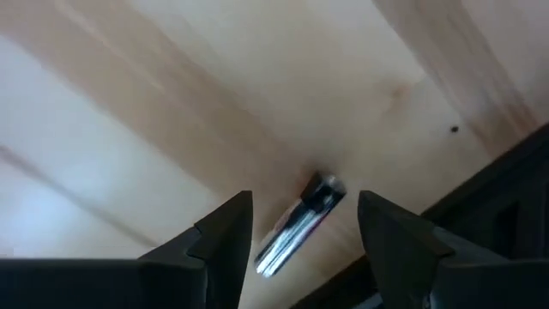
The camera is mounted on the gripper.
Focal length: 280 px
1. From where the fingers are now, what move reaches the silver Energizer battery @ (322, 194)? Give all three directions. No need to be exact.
Right: 7 mm, then up: 4 mm, then back: 0 mm.
